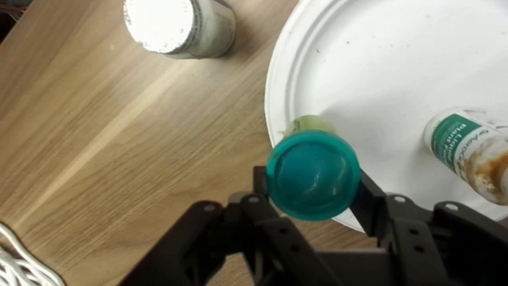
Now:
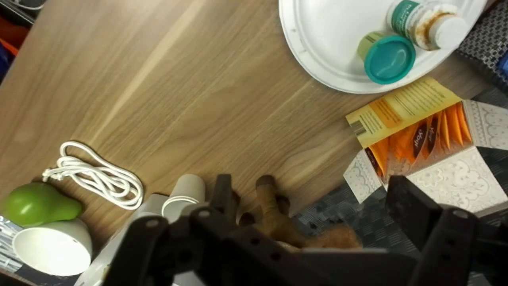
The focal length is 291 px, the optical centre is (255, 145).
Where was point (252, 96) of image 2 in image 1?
hidden
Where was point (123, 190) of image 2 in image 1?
out of view
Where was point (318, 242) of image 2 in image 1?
out of view
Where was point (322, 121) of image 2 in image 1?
hidden
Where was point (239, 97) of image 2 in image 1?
hidden
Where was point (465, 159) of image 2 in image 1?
out of view
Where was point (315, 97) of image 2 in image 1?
[311, 225]
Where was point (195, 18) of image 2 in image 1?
[158, 97]
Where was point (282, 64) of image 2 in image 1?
hidden
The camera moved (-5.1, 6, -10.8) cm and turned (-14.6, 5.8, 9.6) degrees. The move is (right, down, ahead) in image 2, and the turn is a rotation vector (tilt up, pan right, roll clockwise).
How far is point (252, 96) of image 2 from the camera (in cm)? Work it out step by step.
Match in image 1: hidden, so can't triangulate
Depth by eye ≈ 38.8 cm
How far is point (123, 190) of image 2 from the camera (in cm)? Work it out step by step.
Match in image 1: out of view, so can't triangulate
Depth by eye ≈ 46.9 cm
